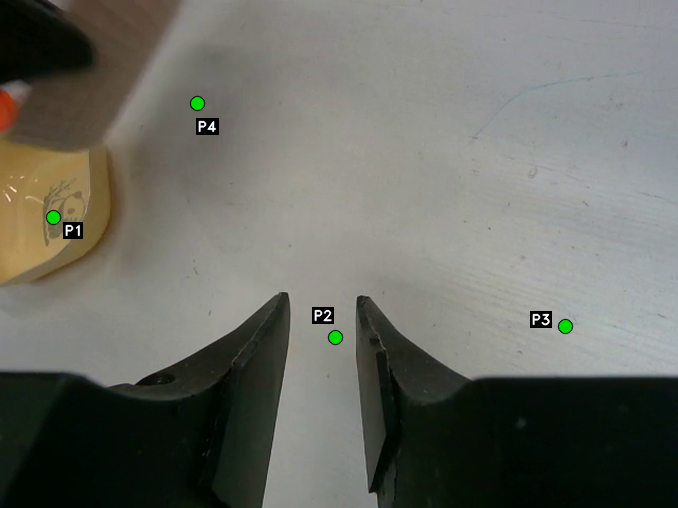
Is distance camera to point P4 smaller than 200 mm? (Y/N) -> N
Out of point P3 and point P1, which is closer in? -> point P3
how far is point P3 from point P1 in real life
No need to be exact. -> roughly 401 mm
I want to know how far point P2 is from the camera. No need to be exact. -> roughly 245 mm
